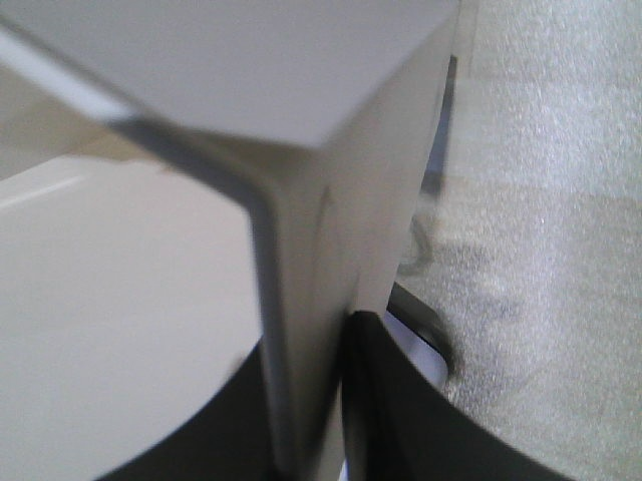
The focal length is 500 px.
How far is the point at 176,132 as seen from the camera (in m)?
0.066

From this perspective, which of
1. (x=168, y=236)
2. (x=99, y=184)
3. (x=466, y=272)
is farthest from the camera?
(x=466, y=272)

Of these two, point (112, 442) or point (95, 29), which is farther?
point (112, 442)

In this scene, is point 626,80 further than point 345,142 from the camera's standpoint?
Yes

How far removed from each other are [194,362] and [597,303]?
587 millimetres

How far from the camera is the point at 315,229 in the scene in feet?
0.264

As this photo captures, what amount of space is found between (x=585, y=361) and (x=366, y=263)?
2.140 feet

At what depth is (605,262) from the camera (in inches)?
25.47

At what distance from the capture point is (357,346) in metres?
0.099

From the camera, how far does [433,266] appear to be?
0.734 meters

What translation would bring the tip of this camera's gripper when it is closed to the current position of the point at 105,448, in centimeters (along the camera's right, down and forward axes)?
(-9.9, 7.2, 10.7)

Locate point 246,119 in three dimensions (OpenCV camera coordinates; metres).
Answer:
(-0.012, -0.017, 0.079)

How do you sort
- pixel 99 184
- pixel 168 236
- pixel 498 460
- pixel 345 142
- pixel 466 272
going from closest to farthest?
pixel 498 460 < pixel 345 142 < pixel 168 236 < pixel 99 184 < pixel 466 272

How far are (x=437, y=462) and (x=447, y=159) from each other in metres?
0.671

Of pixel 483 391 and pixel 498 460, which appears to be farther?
pixel 483 391

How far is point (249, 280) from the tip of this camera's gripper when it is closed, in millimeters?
183

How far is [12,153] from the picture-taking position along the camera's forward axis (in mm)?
409

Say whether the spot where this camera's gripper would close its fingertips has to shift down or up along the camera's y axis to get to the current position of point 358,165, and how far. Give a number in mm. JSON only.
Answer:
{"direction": "up", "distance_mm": 42}

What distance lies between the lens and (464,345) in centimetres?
73.6

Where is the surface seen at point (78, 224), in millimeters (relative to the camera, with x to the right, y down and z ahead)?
(-175, 0, 357)

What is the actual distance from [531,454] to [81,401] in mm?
683

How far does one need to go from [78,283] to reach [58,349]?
0.047 metres

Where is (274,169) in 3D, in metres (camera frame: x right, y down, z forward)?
(-0.006, -0.007, 0.064)

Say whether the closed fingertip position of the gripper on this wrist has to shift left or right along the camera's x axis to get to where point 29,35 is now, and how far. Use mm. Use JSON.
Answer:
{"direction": "left", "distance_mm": 51}

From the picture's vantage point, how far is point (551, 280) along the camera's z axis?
0.676 meters

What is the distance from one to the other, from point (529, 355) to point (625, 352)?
11.6 centimetres

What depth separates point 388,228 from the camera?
0.183 m
